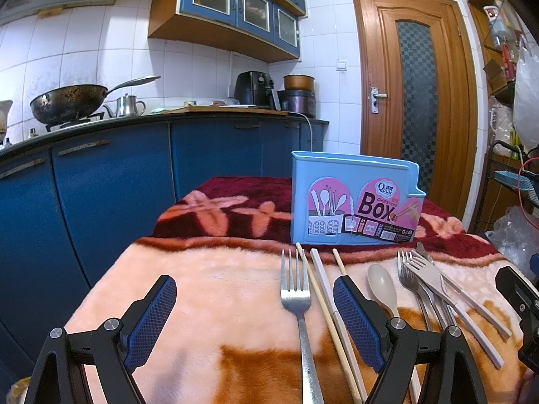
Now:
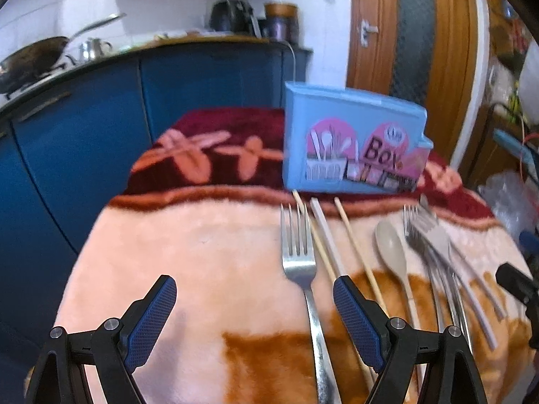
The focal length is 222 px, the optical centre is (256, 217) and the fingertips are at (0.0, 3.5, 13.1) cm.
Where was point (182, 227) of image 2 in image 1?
[198, 265]
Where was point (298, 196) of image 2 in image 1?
[300, 246]
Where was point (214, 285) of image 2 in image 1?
[219, 309]
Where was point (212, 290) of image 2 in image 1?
[217, 313]
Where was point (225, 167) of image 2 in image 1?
[241, 225]
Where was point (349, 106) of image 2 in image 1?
[343, 165]
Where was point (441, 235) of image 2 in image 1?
[434, 272]
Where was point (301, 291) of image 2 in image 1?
[295, 319]
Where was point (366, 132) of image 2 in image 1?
[359, 188]
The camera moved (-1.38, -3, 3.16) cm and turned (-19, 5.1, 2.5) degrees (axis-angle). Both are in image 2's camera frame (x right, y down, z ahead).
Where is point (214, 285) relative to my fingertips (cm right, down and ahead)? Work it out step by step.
Match in image 1: (219, 309)
Lens distortion: too large to triangulate
Estimated depth ≈ 15.1 cm
Right of the camera ≈ -3.0 cm
Down from the camera ≈ 4.9 cm
From the fingertips = (right, down, depth) − fingertips = (-3.0, 4.9, 15.1) − (0.0, 3.5, 13.1) = (-3.0, 1.4, 2.0) cm
Is that point where the fingertips would close? no
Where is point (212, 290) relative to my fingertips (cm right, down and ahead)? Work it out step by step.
Match in image 1: (217, 313)
Lens distortion: small
Without the rotation = (217, 313) rotated by (19, -5.1, -2.5) degrees = (203, 237)
Shift in y = 237 − 290 = -53 px
Pixels from centre = 237 − 217 = 20 px
Depth = (focal length × move down − pixels from centre × move ahead) / shift = (222 × (-3) − 20 × 3.16) / (-53) = (-666 − 63.2) / (-53) = -729.2 / (-53) = 13.8 cm
Right of the camera ≈ -2.9 cm
Down from the camera ≈ 4.8 cm
From the fingertips = (right, down, depth) − fingertips = (-2.9, 4.8, 13.8) − (0.0, 3.5, 13.1) = (-2.9, 1.3, 0.7) cm
Is that point where the fingertips would close? maybe
